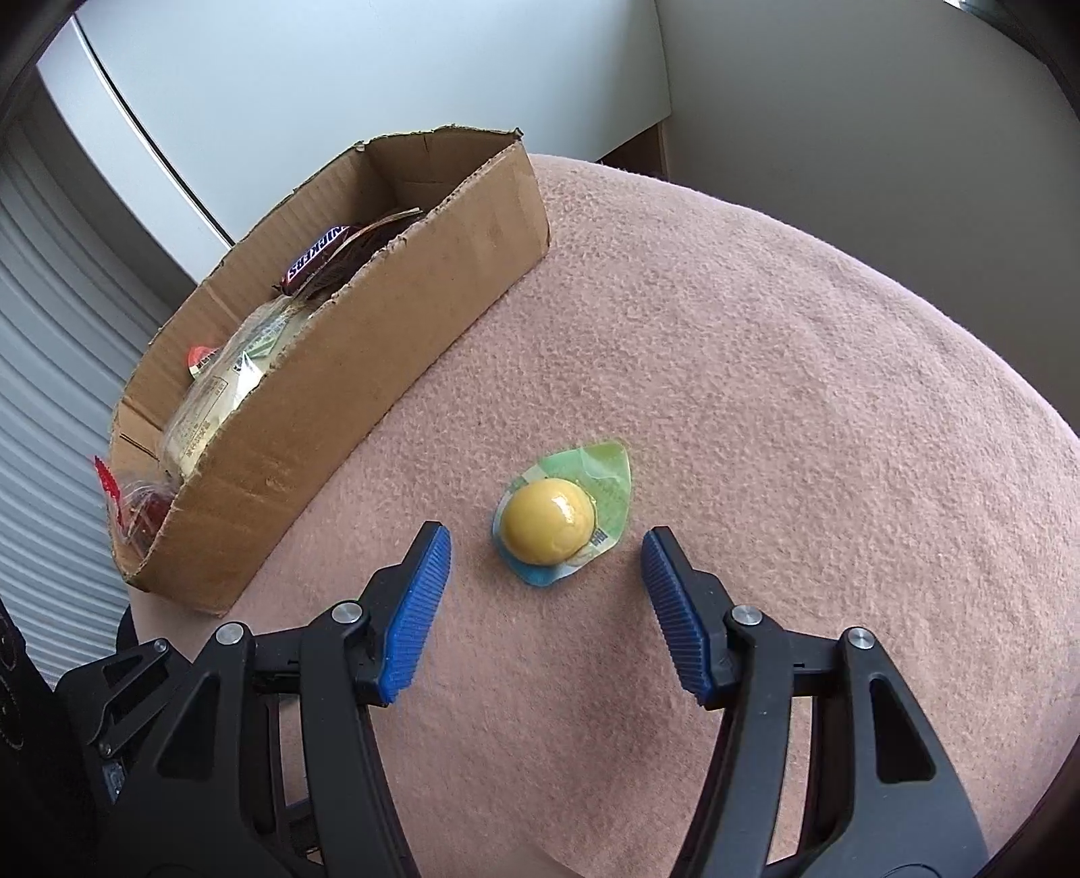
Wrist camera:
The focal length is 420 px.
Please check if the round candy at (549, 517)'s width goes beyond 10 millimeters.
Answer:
Yes.
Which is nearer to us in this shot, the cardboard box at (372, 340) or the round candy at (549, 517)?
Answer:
I'd say the round candy.
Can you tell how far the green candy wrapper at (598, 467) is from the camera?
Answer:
Around 12.9 centimeters.
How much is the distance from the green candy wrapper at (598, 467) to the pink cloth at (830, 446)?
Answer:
Around 8.1 centimeters, point to point.
